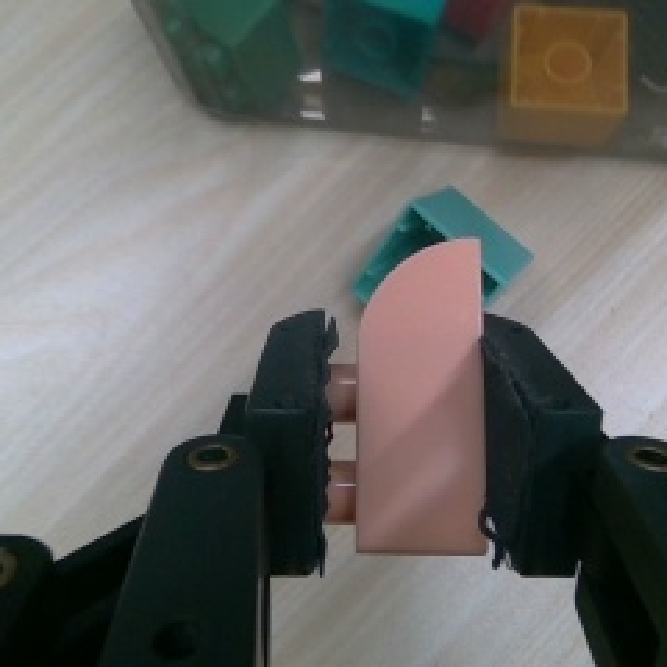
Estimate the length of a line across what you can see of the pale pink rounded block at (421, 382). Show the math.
Real size ≈ 5.2 cm
Edge pixels: (421, 251), (421, 551)
Size in pixels = 551 − 251 = 300 px
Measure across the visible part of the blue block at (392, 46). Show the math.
Real size ≈ 2.5 cm
Edge pixels: (327, 43), (429, 48)
Size in pixels = √((429 − 327)² + (48 − 43)²) = 102 px
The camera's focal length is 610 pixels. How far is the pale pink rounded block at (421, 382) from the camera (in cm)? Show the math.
Distance = focal length × real size ÷ size in pixels = 610 × 5.2 ÷ 300 = 10.6 cm
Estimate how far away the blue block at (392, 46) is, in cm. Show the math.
Distance = focal length × real size ÷ size in pixels = 610 × 2.5 ÷ 102 = 15.0 cm
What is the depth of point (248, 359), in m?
0.171
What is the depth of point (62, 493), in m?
0.161
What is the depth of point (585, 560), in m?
0.077
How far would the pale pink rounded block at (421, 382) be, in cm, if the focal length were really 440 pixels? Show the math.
Distance = focal length × real size ÷ size in pixels = 440 × 5.2 ÷ 300 = 7.6 cm
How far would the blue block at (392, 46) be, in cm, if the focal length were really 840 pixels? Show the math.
Distance = focal length × real size ÷ size in pixels = 840 × 2.5 ÷ 102 = 20.6 cm
